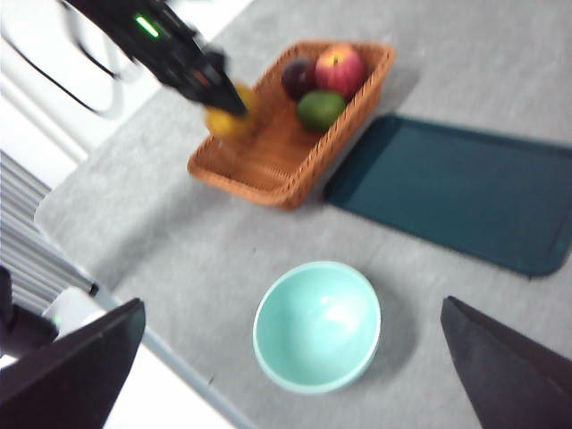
The TCP, moving up or down in the tool frame to center on the bowl at <316, 328>, needs to go 18.6 cm down.
Measured along the approach axis, the fingertips are short of the bowl at <316, 328> by 23.7 cm.
The side of the gripper that the bowl at <316, 328> is on is the right.
